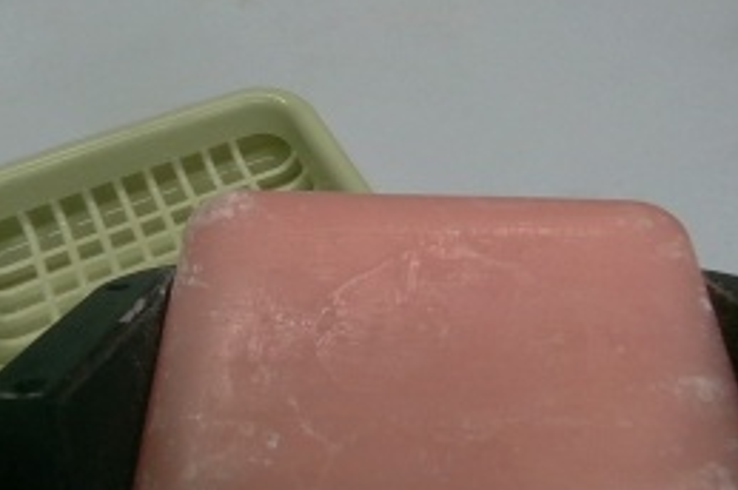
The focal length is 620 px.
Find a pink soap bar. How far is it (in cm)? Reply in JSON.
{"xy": [448, 405], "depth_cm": 7.2}
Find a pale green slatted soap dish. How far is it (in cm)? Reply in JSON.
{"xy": [61, 220], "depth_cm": 19.2}
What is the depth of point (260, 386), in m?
0.07
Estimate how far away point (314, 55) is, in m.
0.27
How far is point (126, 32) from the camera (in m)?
0.27
